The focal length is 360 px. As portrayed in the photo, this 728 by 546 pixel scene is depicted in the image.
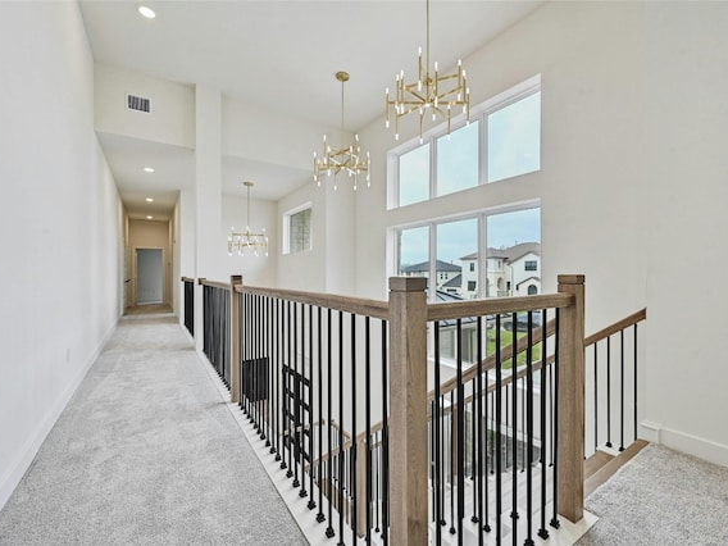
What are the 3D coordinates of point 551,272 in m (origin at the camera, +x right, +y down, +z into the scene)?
(1.85, -0.01, 3.53)

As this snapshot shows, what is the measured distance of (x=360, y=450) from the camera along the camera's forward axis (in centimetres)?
334

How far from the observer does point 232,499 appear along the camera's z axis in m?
1.65

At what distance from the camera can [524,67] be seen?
382 centimetres

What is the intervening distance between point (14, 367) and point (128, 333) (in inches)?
181

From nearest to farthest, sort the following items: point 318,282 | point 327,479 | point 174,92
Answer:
point 327,479 → point 174,92 → point 318,282

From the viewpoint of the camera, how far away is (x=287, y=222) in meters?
9.11

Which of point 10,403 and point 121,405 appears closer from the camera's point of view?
point 10,403

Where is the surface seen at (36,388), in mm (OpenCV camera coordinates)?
(-1982, 703, 2224)

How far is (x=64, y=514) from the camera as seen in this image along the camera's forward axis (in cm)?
156

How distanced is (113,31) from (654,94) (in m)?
5.36

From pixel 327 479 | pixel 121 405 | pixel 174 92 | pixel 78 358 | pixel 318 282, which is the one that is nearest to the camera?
pixel 327 479

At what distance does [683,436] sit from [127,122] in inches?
257

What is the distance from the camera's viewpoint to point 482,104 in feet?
14.1

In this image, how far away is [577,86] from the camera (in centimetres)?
332

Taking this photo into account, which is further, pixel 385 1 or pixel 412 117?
pixel 412 117

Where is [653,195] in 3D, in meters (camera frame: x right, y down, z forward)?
(1.88, -0.51, 2.32)

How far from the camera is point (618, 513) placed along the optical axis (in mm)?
1597

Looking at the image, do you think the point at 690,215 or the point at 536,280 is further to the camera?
the point at 536,280

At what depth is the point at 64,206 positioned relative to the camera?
119 inches

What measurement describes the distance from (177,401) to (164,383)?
1.91ft

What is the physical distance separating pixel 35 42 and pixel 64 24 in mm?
1136

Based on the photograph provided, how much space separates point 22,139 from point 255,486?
7.44ft
